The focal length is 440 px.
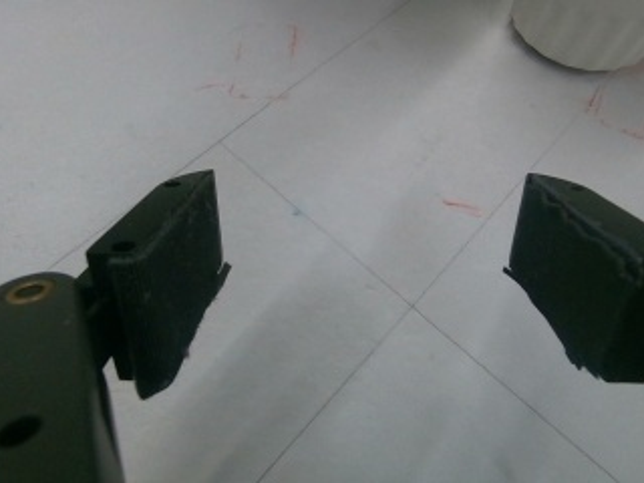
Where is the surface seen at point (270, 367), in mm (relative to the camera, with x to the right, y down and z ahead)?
(-15, 37, 129)

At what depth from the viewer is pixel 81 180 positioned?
6.19 inches

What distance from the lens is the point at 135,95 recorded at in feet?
0.57

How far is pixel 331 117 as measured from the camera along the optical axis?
6.72 inches

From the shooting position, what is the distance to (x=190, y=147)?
16.4 centimetres

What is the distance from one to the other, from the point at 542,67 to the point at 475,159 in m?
0.06

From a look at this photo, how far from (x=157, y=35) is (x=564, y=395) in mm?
205

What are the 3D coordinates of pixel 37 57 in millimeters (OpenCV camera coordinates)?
(-118, -76, 184)

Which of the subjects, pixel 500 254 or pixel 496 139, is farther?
pixel 496 139

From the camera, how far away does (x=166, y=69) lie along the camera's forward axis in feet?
0.59

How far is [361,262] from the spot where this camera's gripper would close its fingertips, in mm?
38

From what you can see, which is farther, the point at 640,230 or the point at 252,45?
the point at 252,45

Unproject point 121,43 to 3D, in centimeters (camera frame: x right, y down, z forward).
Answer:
(-8.5, -8.4, 18.7)

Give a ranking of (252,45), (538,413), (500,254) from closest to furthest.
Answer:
(538,413) < (500,254) < (252,45)

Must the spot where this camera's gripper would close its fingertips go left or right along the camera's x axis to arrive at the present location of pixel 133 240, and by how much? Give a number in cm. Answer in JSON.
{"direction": "left", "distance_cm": 4.2}

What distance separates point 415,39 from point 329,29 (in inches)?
1.51

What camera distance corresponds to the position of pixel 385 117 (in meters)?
0.17

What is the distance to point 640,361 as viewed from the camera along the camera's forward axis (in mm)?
73

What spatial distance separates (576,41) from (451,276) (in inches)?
4.36

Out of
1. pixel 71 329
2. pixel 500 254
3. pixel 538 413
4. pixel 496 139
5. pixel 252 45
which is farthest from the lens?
pixel 252 45

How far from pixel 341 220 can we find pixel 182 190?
66 millimetres

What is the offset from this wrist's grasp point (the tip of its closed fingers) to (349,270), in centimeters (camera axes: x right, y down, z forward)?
(0.0, 1.4, 3.5)

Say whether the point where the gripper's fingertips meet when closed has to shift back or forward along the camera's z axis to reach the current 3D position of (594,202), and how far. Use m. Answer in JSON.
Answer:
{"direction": "back", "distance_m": 0.023}

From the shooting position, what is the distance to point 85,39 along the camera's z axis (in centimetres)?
18.9

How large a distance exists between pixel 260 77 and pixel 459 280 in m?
0.11

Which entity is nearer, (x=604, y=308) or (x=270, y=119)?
(x=604, y=308)

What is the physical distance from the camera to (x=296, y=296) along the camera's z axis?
0.14m
